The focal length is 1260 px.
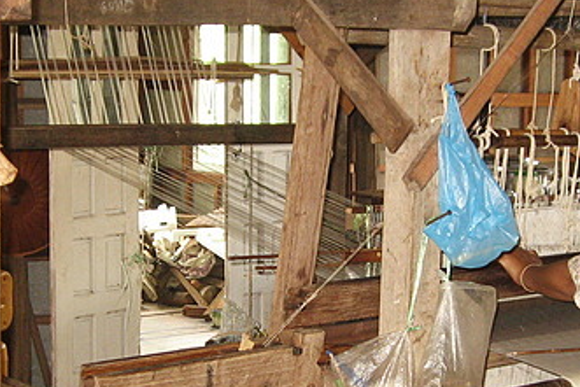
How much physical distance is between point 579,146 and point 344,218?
2335mm

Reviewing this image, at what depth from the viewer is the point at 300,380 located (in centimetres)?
346

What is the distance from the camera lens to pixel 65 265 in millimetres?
7560

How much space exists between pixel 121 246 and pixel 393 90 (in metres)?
5.00

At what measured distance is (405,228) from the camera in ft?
10.1

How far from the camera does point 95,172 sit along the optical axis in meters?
7.63

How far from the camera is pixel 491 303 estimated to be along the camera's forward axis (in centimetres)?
320

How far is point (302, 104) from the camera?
142 inches

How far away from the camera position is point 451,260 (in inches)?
122

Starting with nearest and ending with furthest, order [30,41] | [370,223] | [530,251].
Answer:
1. [530,251]
2. [370,223]
3. [30,41]

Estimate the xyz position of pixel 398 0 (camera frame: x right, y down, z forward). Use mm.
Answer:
(257, -455, 2994)

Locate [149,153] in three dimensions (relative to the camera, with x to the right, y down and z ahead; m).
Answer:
(-0.73, -0.21, 6.52)

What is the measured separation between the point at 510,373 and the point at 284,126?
9.03ft

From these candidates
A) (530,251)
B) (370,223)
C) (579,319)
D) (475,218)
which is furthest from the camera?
(370,223)

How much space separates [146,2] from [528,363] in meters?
1.59

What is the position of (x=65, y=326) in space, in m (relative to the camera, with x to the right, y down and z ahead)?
(-1.37, 0.81, 7.62)

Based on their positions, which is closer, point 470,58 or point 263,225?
point 263,225

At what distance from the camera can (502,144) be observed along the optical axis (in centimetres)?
453

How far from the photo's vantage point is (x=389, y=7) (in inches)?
118

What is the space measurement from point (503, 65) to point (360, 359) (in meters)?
0.82

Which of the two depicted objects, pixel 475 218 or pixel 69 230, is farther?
pixel 69 230

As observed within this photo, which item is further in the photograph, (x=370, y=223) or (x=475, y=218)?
(x=370, y=223)

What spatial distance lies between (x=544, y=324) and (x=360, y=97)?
164cm
